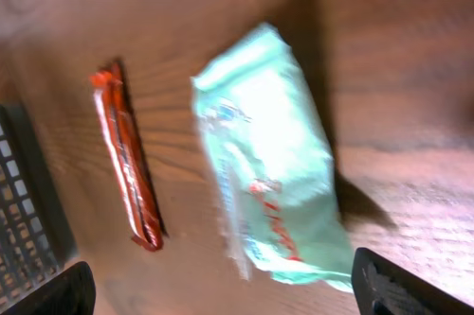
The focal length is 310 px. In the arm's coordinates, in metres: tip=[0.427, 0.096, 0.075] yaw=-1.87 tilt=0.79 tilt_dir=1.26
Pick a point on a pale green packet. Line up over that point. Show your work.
Pale green packet: at (264, 141)
Going straight down, the gripper lands at: (322, 203)
Gap right in the image ≈ -0.028 m
Gap up in the image ≈ 0.024 m
Image right, in the arm's axes = (cos(yaw), sin(yaw)) = (cos(-1.87), sin(-1.87)) = (-0.295, -0.956)
Image up, in the arm's axes = (-sin(yaw), cos(yaw)) = (0.956, -0.295)
Move = gap right × image right + gap up × image up = -0.028 × (-0.295, -0.956) + 0.024 × (0.956, -0.295) = (0.031, 0.020) m
New position = tip + move = (0.427, 0.096) + (0.031, 0.020) = (0.458, 0.116) m
Distance to move = √(0.031² + 0.020²) = 0.037 m
Lined up before the move (within 0.02 m)? 0.037 ≥ 0.02, so no
